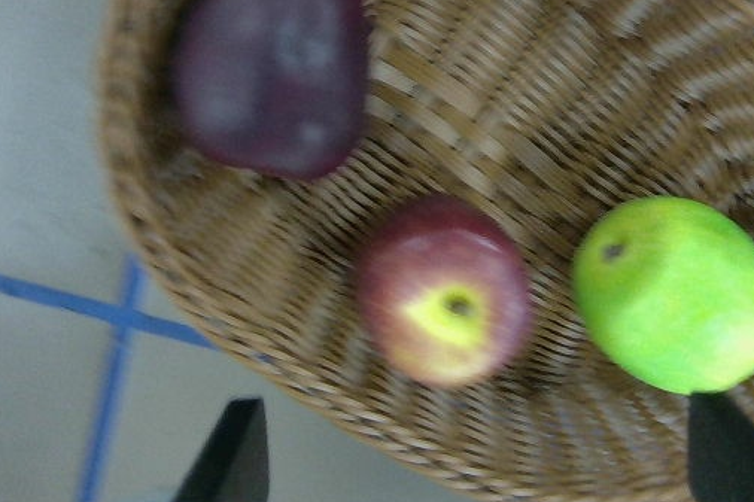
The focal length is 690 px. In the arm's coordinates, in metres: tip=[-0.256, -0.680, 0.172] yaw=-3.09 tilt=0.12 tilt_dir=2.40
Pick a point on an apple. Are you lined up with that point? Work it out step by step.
Apple: pixel (443, 301)
Where the gripper would land: (426, 244)
Offset right in the image: about 0.006 m
Offset up in the image: about -0.022 m
Image right, in the arm's axes = (cos(yaw), sin(yaw)) = (cos(-3.09), sin(-3.09)) = (-0.999, -0.052)
Image up, in the arm's axes = (-sin(yaw), cos(yaw)) = (0.052, -0.999)
Move = offset right * image right + offset up * image up = 0.006 * (-0.999, -0.052) + (-0.022) * (0.052, -0.999) = (-0.007, 0.022) m
Target = tip + move = (-0.256, -0.680) + (-0.007, 0.022) = (-0.263, -0.658) m
Length of the move = sqrt((-0.007)^2 + 0.022^2) = 0.023 m
Lined up (within 0.02 m)? 0.023 >= 0.02, so no
